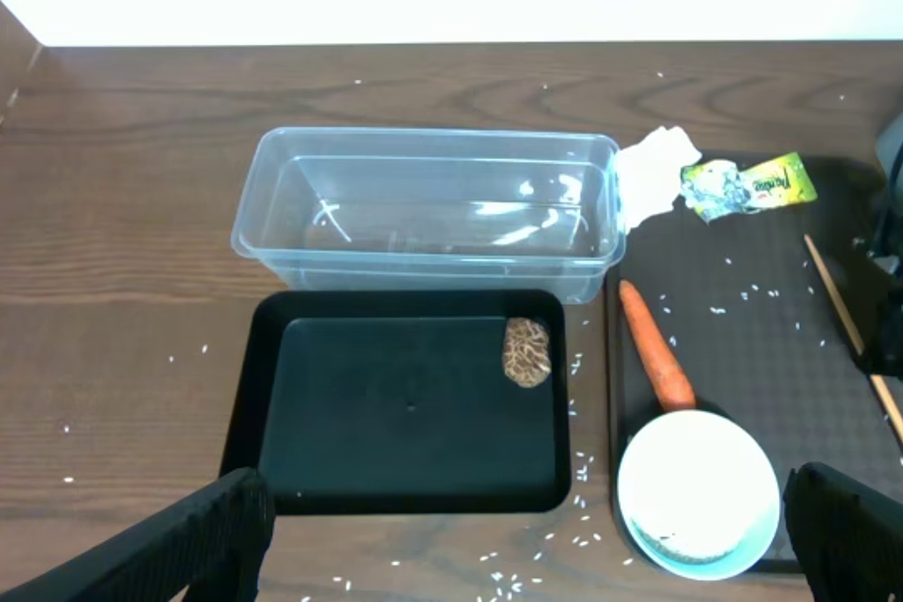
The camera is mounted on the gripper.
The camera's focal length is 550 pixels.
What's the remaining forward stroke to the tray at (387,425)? approximately 302 millimeters
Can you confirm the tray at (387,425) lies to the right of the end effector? no
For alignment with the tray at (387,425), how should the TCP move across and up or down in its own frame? left 124 millimeters, down 229 millimeters
